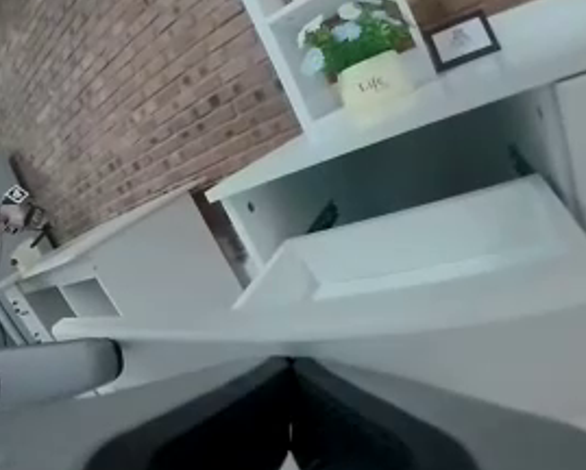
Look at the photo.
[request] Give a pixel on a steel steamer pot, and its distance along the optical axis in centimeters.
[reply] This image doesn't seem to have a steel steamer pot in it.
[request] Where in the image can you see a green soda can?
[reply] The camera can't see the green soda can from here.
